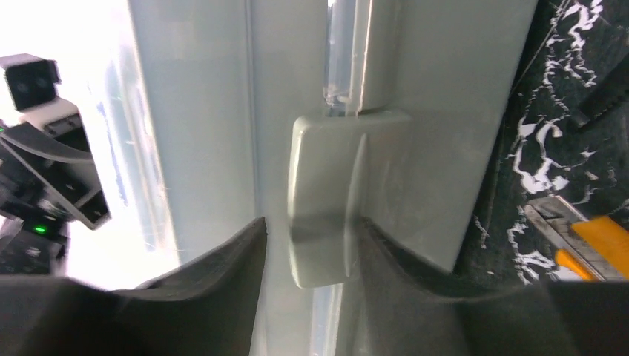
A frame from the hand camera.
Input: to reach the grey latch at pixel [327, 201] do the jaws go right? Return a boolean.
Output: true
